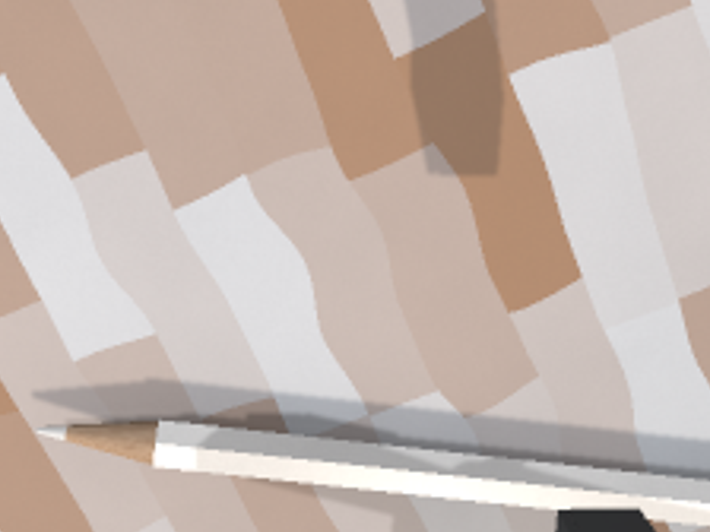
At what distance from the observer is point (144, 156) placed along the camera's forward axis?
0.511 ft

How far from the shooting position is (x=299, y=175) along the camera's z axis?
159mm

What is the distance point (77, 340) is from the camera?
0.545ft

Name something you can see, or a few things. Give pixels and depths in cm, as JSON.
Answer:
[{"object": "pencil", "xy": [448, 473], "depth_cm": 17.2}]

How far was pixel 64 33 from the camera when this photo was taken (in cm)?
14.8

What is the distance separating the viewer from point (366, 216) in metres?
0.163

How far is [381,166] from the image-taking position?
16.0 centimetres

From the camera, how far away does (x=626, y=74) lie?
0.519ft
